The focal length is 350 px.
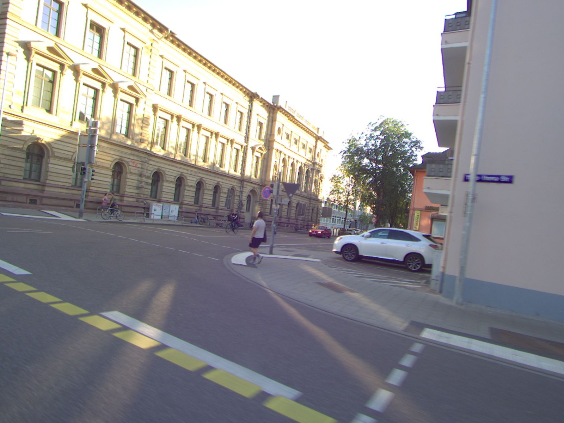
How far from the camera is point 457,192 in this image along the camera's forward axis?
8878mm

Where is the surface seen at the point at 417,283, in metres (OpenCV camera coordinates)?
(4.30, 2.21, 11.04)

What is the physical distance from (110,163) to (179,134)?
856cm

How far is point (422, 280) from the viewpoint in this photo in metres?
12.2

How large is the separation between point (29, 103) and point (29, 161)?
3.79 meters

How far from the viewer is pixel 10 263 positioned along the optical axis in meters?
7.04

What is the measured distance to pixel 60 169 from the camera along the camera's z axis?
24235 mm

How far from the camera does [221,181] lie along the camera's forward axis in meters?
41.0

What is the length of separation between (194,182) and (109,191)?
1031cm

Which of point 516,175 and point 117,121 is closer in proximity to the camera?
point 516,175

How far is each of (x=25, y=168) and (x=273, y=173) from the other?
3148 centimetres

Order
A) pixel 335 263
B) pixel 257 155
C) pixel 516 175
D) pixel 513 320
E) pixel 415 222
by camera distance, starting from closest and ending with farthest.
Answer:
pixel 513 320 → pixel 516 175 → pixel 335 263 → pixel 415 222 → pixel 257 155

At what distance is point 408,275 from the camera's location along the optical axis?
13.1 metres

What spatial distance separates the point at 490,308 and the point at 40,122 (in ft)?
86.3

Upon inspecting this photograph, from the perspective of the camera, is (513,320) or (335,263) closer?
(513,320)

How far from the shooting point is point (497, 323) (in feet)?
23.2

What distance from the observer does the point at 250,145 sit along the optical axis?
4527 centimetres

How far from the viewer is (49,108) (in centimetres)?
2386

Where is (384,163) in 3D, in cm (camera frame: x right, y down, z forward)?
(1105, -495, 3785)

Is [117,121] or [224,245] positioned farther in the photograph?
[117,121]

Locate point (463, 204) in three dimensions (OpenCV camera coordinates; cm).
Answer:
(457, -16, 879)

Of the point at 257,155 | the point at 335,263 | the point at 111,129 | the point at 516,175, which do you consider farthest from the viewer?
the point at 257,155

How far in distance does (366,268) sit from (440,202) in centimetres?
473
